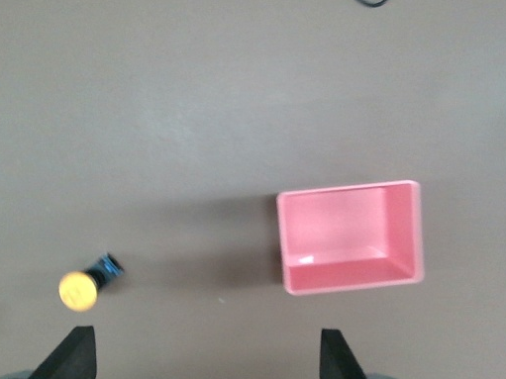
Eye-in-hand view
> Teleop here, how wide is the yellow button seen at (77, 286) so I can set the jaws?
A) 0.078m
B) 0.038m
B
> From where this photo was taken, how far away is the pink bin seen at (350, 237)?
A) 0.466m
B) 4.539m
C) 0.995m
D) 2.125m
A
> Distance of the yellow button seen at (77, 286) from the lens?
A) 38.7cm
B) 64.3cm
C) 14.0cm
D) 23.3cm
A
